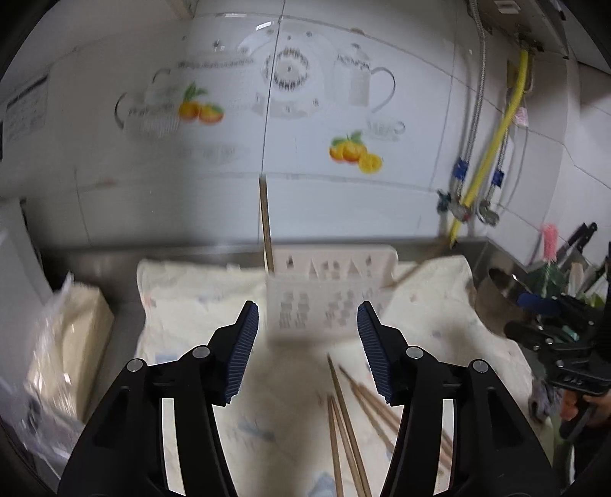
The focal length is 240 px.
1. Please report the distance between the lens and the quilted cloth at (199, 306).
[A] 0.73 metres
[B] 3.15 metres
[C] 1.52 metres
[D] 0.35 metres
D
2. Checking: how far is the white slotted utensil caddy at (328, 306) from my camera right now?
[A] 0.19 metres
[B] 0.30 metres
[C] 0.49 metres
B
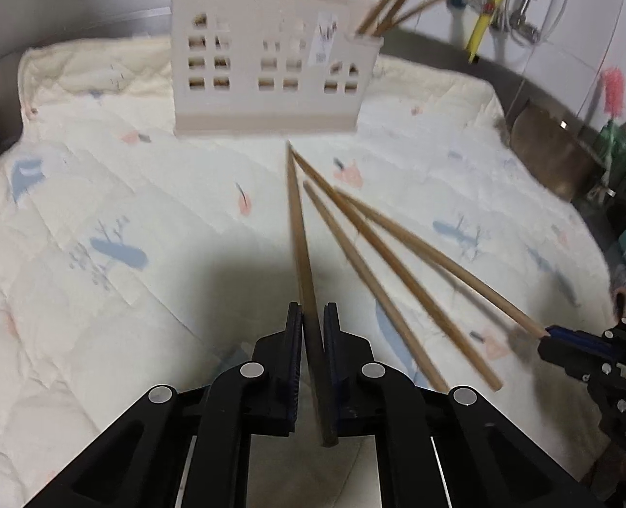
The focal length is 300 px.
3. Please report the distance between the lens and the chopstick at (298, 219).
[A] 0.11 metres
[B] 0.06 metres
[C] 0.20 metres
C
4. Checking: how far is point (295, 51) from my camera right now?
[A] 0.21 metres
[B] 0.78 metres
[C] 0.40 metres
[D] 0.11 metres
A
